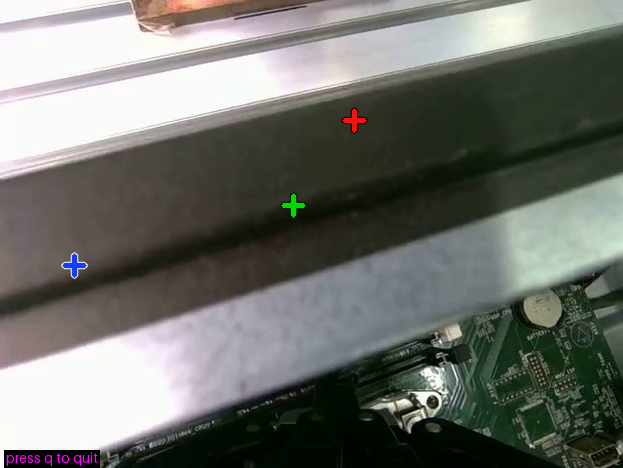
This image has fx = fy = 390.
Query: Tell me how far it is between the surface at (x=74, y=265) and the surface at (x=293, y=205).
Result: About 1.5 centimeters
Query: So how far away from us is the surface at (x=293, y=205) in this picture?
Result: About 2.6 centimeters
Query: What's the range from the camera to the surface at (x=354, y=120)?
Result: About 2.8 centimeters
